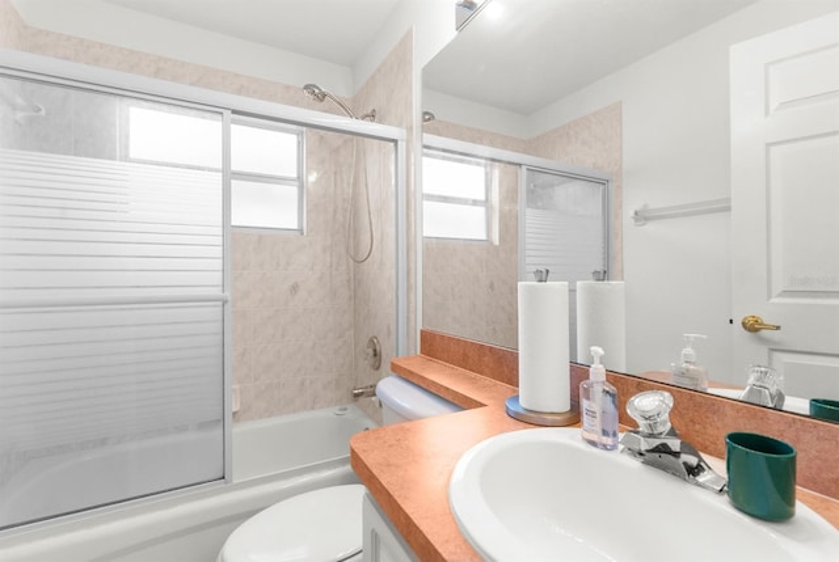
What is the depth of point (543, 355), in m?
0.808
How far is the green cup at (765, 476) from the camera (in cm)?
45.0
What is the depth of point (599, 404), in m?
0.656
